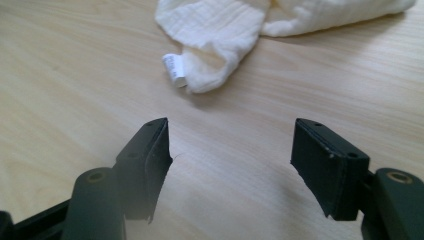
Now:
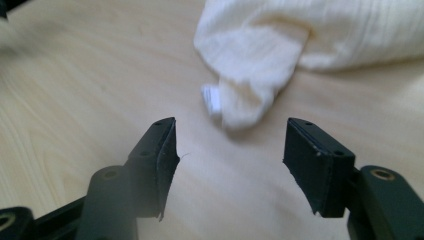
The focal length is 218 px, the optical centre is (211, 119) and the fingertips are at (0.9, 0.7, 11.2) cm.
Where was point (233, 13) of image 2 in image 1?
out of view
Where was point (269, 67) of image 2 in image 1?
[233, 33]
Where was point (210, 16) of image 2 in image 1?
out of view
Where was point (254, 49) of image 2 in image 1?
[217, 18]
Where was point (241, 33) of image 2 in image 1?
[203, 4]
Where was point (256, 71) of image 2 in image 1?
[220, 37]
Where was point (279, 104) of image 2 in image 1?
[244, 69]
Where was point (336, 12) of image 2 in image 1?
out of view
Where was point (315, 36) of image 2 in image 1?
[277, 3]
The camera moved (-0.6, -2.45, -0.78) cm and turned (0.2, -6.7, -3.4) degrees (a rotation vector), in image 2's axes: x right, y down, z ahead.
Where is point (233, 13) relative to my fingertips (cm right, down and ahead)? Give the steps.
Same point in image 1: out of view, so can't triangulate
Depth ≈ 21.9 cm
Right of the camera = (x − centre x) × depth ÷ focal length = (233 − 211) × 21.9 ÷ 218 = 2.2 cm
Down from the camera = (y − centre y) × depth ÷ focal length = (13 − 119) × 21.9 ÷ 218 = -10.6 cm
From the fingertips = (right, down, depth) − fingertips = (2.2, -10.6, 21.9) − (0.9, 0.7, 11.2) = (1.3, -11.3, 10.7) cm
Between the fingers? no
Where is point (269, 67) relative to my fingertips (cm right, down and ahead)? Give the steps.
Same point in image 1: (233, 33)
Lens distortion: small
Without the rotation = (233, 33) rotated by (-0.2, 6.7, 3.4) degrees = (264, 34)
Disparity in y = 34 − 67 = -33 px
Pixels from centre = 34 − 119 = -85 px
Depth = (focal length × move down − pixels from centre × move ahead) ÷ disparity = (218 × (-2.45) − (-85) × (-0.78)) ÷ (-33) = (-534.1 − 66.3) ÷ (-33) = -600.4 ÷ (-33) = 18.2 cm
Right of the camera = (x − centre x) × depth ÷ focal length = (269 − 211) × 18.2 ÷ 218 = 4.8 cm
Down from the camera = (y − centre y) × depth ÷ focal length = (67 − 119) × 18.2 ÷ 218 = -4.3 cm
From the fingertips = (right, down, depth) − fingertips = (4.8, -4.3, 18.2) − (0.9, 0.7, 11.2) = (3.9, -5.0, 7.0) cm
Between the fingers? no
